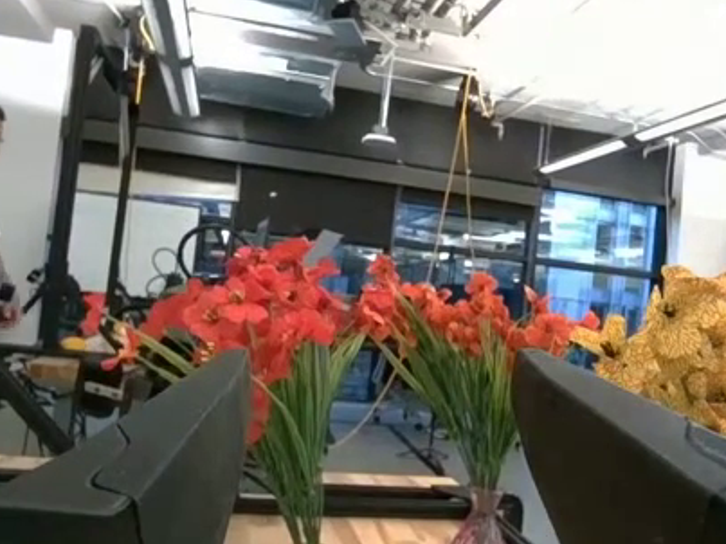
- Camera-to-point [281, 226] range?
- 445 cm
- What's the distance from my viewpoint to point [582, 483]?
- 8 cm
- Quick one: point [723, 31] nearer the lens than point [480, 83]? Return a boolean.
- true
- Guess how far point [453, 62] is from the lens.
- 407 cm
- What's the depth of point [265, 211] in this frame?
- 442 cm
- Find the depth of point [647, 54].
- 374 cm
